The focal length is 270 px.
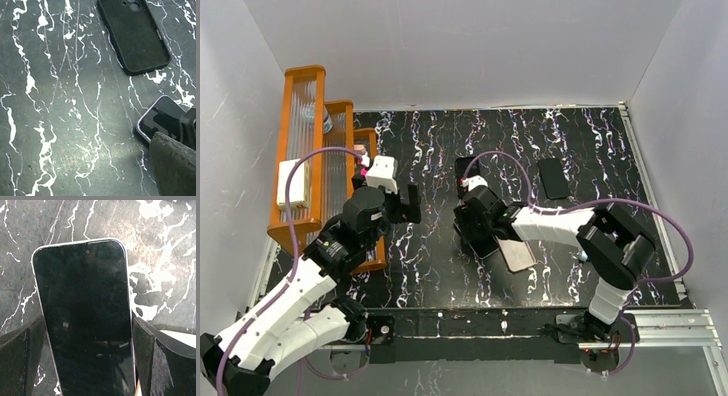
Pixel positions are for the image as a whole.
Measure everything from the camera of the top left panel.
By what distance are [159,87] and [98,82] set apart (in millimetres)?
92

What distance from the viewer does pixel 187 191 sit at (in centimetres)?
10.4

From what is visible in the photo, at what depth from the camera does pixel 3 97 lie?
37.4cm

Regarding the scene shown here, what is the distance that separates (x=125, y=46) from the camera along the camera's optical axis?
1.415 ft

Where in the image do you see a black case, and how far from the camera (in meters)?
(134, 31), 0.444 meters

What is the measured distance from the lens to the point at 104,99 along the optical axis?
397 millimetres

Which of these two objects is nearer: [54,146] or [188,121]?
[188,121]

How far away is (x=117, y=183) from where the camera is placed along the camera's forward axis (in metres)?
0.357

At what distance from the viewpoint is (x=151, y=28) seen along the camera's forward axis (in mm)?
450

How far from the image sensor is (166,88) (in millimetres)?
418

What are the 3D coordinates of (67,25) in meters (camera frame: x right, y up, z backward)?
(-0.049, 0.115, -0.431)

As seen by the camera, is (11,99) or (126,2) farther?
(126,2)

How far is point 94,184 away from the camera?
13.85 inches

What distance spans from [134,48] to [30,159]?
230 millimetres

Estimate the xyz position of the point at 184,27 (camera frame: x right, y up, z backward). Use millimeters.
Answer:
(142, 115, -464)

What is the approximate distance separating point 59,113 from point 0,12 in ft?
0.632

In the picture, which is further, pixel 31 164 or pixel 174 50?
pixel 174 50

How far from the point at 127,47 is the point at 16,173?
249 millimetres
